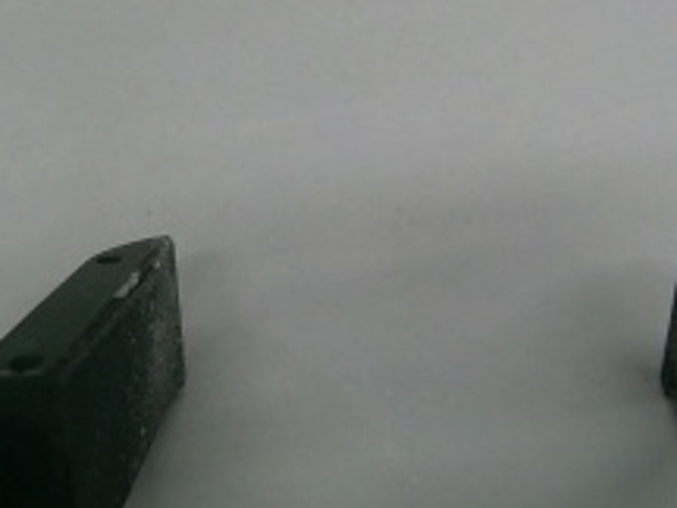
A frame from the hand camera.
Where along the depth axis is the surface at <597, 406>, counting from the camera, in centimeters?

approx. 10.9 cm

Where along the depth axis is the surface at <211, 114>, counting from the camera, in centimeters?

approx. 13.6 cm

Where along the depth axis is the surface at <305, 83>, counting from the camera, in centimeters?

approx. 13.9 cm

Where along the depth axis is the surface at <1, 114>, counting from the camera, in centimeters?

approx. 13.7 cm

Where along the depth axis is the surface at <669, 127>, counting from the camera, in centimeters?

approx. 13.2 cm

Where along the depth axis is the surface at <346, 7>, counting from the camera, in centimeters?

approx. 14.8 cm

